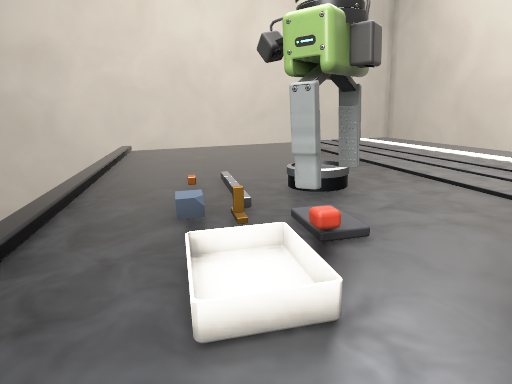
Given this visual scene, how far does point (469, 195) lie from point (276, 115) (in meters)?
2.00

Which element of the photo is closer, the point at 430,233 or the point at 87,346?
the point at 87,346

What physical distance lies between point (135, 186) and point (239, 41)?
188.2 centimetres

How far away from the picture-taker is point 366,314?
0.784 ft

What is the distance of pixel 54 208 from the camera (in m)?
0.50

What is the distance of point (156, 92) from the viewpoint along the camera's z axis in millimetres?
2240

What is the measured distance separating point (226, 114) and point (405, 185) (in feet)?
6.18

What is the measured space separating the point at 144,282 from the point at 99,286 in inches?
1.45

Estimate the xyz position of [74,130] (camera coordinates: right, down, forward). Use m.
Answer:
(-1.148, -0.389, 2.181)

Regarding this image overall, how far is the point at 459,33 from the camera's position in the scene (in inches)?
76.12

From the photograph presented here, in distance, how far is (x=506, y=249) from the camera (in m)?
0.34

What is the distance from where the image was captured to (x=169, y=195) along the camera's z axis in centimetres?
60.4

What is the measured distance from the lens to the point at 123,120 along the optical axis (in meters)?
2.23

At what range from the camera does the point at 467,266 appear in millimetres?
305

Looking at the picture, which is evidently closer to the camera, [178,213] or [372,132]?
[178,213]

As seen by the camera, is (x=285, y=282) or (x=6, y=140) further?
(x=6, y=140)

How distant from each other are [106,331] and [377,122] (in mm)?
2691

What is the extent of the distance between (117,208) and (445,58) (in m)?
2.18

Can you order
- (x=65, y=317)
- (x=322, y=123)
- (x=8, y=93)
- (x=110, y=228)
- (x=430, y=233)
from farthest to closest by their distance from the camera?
(x=322, y=123) → (x=8, y=93) → (x=110, y=228) → (x=430, y=233) → (x=65, y=317)

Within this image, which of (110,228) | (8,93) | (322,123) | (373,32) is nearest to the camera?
(373,32)

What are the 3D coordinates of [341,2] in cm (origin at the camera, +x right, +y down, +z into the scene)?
(7.3, -16.1, 29.3)

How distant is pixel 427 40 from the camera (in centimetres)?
217.7

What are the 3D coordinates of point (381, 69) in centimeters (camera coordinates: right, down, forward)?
(92.8, -90.6, 255.0)
